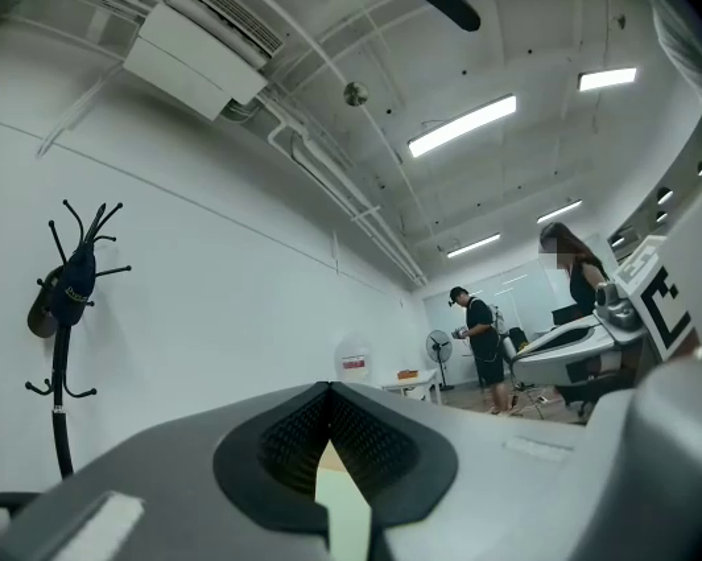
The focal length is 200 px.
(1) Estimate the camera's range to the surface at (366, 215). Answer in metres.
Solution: About 2.463 m.
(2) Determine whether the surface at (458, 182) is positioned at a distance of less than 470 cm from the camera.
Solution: Yep.
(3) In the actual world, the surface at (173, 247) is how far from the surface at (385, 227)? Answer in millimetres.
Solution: About 2347 mm.
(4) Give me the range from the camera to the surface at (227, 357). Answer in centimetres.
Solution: About 89.2 cm.
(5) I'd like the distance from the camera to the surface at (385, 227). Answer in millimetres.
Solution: About 2622 mm.
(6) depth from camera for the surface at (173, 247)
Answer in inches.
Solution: About 31.8 in.
